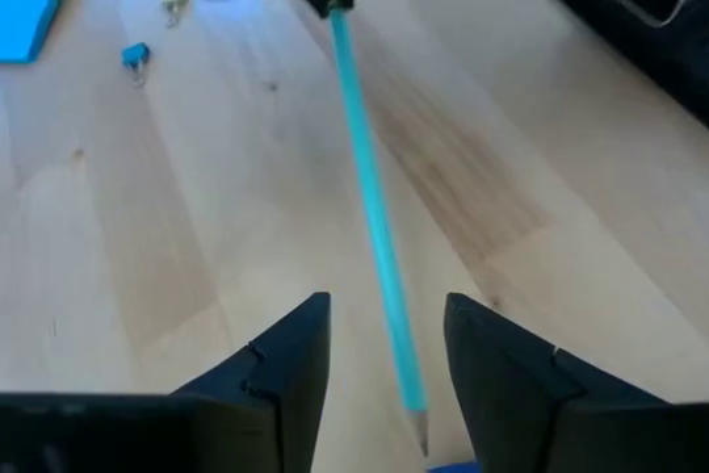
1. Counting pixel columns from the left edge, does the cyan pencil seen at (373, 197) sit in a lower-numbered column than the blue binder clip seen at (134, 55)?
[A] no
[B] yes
A
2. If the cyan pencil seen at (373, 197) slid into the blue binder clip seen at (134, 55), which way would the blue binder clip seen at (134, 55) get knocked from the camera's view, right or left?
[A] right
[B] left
B
